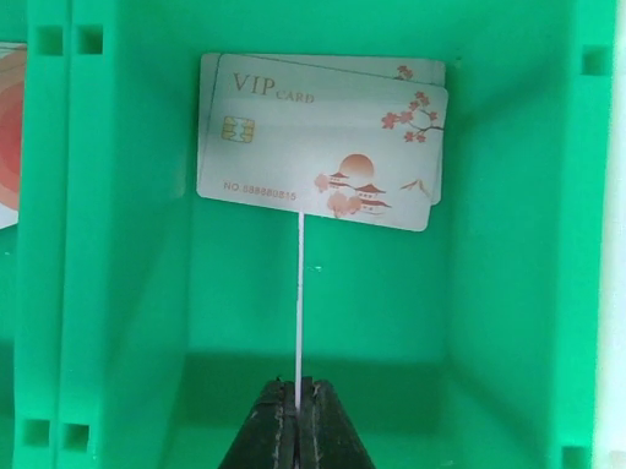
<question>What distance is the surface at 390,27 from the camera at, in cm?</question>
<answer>15.1 cm</answer>
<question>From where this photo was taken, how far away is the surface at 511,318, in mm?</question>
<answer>130 mm</answer>
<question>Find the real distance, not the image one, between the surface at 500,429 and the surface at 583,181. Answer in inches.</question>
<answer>2.8 in</answer>
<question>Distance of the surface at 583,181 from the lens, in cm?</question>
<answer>10.7 cm</answer>
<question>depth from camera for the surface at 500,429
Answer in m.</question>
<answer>0.133 m</answer>
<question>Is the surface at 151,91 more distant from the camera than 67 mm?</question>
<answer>Yes</answer>
